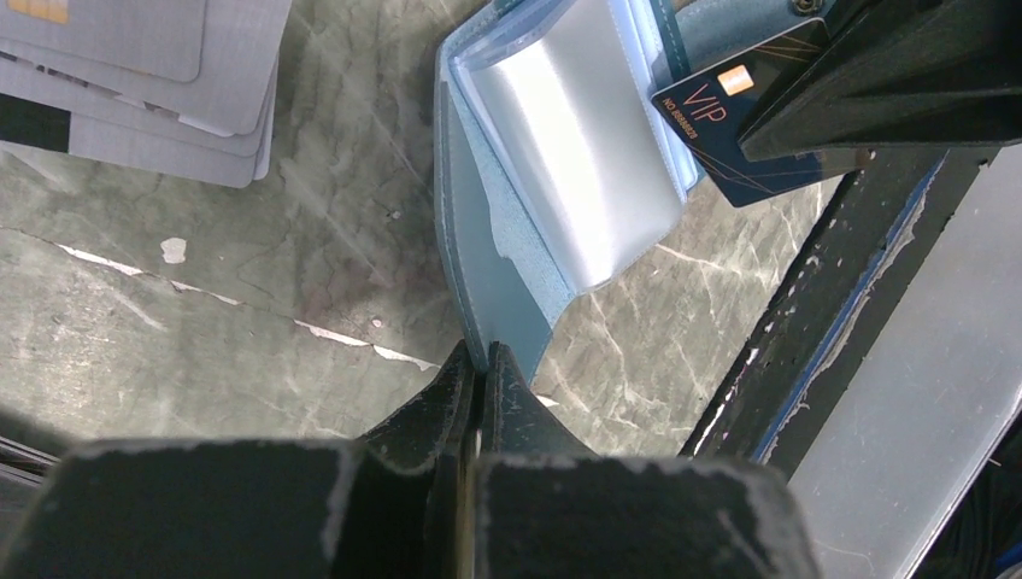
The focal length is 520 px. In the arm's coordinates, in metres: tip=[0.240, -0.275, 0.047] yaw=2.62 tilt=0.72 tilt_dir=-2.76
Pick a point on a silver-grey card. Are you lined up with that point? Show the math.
Silver-grey card: pixel (136, 35)
Where the gripper would land if lowered vertically: (439, 310)
Gap right in the image ≈ -0.072 m
Gap up in the image ≈ 0.081 m
Image right, in the arm's axes = (cos(yaw), sin(yaw)) = (cos(2.62), sin(2.62)) = (-0.867, 0.498)
Image up, in the arm's axes = (-sin(yaw), cos(yaw)) = (-0.498, -0.867)
Move = gap right * image right + gap up * image up = -0.072 * (-0.867, 0.498) + 0.081 * (-0.498, -0.867) = (0.022, -0.106) m
Goal = tip + move = (0.240, -0.275) + (0.022, -0.106) = (0.262, -0.381) m
Length of the move = sqrt(0.022^2 + (-0.106)^2) = 0.108 m
Lined up (within 0.02 m)? 0.108 >= 0.02, so no
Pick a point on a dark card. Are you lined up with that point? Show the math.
Dark card: pixel (708, 103)
Where the gripper would land if lowered vertically: (439, 310)
Gap right in the image ≈ 0.092 m
Gap up in the image ≈ 0.069 m
Image right, in the arm's axes = (cos(yaw), sin(yaw)) = (cos(2.62), sin(2.62)) = (-0.867, 0.498)
Image up, in the arm's axes = (-sin(yaw), cos(yaw)) = (-0.498, -0.867)
Move = gap right * image right + gap up * image up = 0.092 * (-0.867, 0.498) + 0.069 * (-0.498, -0.867) = (-0.114, -0.014) m
Goal = tip + move = (0.240, -0.275) + (-0.114, -0.014) = (0.126, -0.289) m
Length of the move = sqrt((-0.114)^2 + (-0.014)^2) = 0.115 m
Lined up (within 0.02 m)? 0.115 >= 0.02, so no
